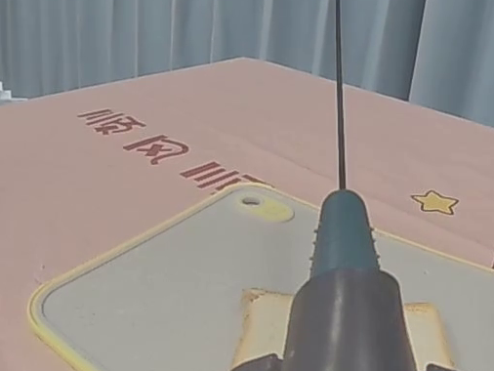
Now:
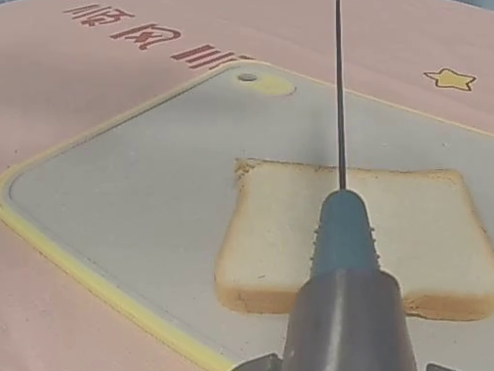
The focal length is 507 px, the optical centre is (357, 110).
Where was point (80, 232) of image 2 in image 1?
[108, 352]
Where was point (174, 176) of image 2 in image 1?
[187, 301]
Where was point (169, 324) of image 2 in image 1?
out of view
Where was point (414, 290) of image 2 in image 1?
out of view
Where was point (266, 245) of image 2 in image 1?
out of view
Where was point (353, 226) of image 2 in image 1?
on the gripper
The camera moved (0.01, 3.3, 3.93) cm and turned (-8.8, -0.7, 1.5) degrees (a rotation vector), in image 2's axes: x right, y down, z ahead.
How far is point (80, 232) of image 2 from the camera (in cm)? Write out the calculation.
In image 1: (108, 352)
Lens distortion: too large to triangulate
Depth by eye ≈ 18.5 cm
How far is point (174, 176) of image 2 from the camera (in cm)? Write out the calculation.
In image 1: (187, 301)
Lens distortion: too large to triangulate
Depth by eye ≈ 22.6 cm
